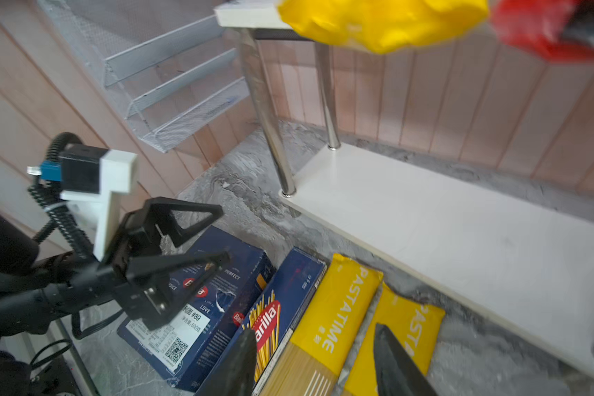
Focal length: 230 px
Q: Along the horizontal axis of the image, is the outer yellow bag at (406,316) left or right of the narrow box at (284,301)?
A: Right
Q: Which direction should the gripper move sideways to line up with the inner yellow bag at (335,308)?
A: Right
